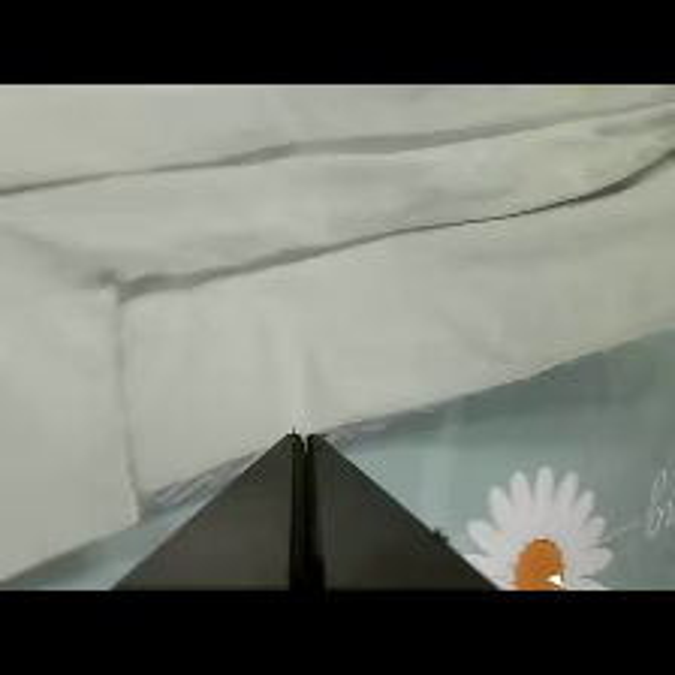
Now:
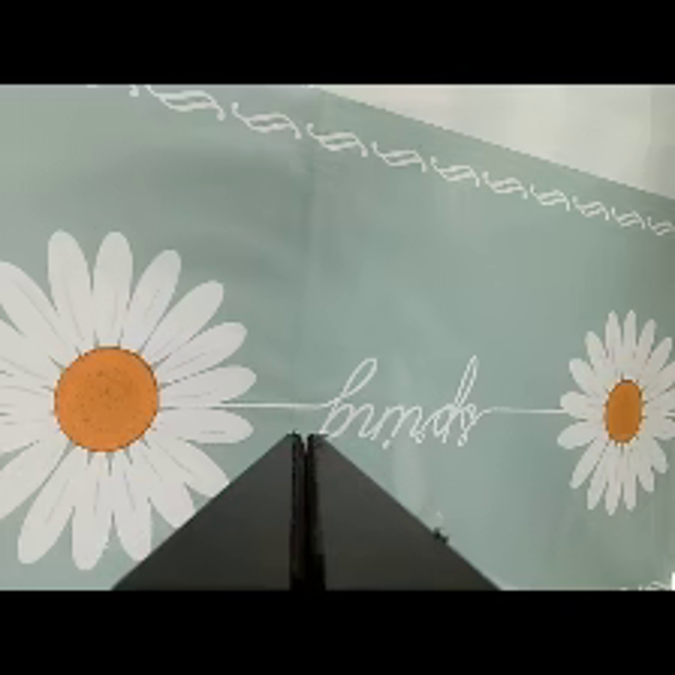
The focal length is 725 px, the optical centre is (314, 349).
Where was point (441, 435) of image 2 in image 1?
out of view
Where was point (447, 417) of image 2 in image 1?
out of view
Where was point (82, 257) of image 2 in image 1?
out of view
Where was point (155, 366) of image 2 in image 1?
out of view
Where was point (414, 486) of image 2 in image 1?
out of view
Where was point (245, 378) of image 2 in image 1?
out of view
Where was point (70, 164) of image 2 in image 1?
out of view
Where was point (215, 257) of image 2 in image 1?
out of view
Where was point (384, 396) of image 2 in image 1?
out of view
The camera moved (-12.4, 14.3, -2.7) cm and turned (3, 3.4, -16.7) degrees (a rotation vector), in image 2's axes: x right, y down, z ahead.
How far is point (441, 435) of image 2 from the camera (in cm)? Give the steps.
Same point in image 1: out of view, so can't triangulate
Depth ≈ 35.5 cm
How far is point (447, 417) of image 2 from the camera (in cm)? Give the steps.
Same point in image 1: out of view, so can't triangulate
Depth ≈ 35.7 cm
